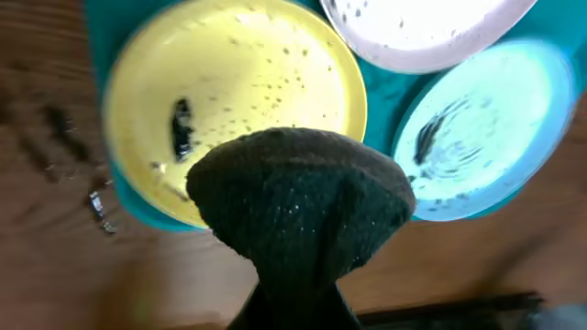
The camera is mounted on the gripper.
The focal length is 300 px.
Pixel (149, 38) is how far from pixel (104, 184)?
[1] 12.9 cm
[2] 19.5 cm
1
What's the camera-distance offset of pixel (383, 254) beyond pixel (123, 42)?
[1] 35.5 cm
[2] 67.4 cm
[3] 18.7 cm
3
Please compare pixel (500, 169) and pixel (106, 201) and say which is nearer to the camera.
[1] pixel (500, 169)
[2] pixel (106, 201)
2
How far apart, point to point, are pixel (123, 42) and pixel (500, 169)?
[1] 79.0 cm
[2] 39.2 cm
2
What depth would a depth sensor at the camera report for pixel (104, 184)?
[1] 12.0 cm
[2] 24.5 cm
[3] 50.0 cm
2
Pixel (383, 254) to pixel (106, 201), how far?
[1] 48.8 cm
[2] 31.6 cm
2
